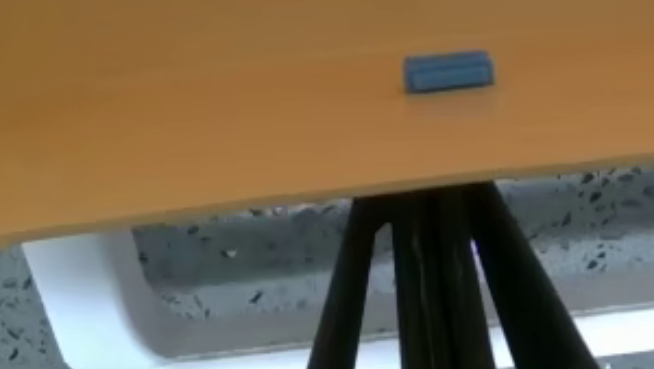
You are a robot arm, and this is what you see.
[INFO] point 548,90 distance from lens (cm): 11.0
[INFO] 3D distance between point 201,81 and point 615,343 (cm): 10.0
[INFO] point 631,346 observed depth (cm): 14.2
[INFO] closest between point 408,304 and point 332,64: point 408,304
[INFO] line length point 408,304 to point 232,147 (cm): 3.5
